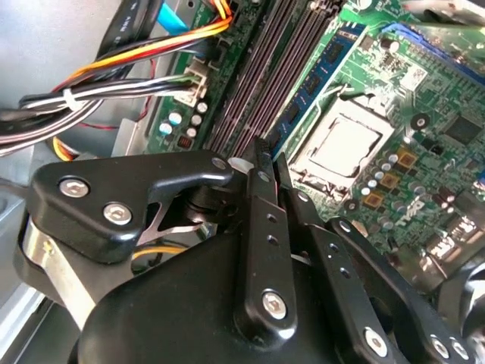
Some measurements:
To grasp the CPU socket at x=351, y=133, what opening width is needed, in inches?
2.2 in
